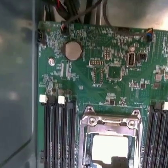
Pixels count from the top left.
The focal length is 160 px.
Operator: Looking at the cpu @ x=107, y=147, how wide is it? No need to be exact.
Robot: 4 centimetres
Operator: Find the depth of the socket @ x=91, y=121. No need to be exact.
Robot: 19 centimetres
